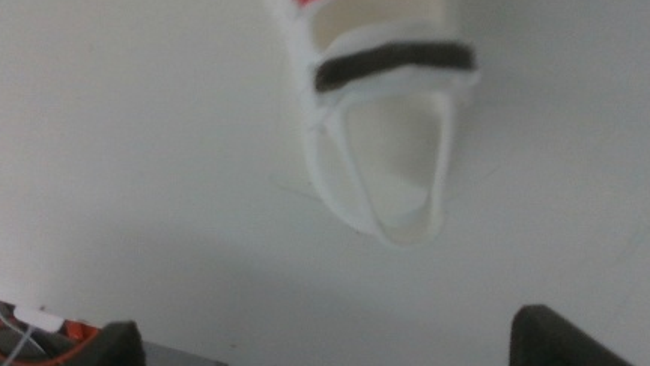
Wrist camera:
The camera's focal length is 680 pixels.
camera depth of the surface at [361, 38] (millimeters) = 151
camera distance the surface at [537, 12] minus the surface at [330, 39] (millimeters) = 63
camera depth of the surface at [464, 12] (millimeters) = 218
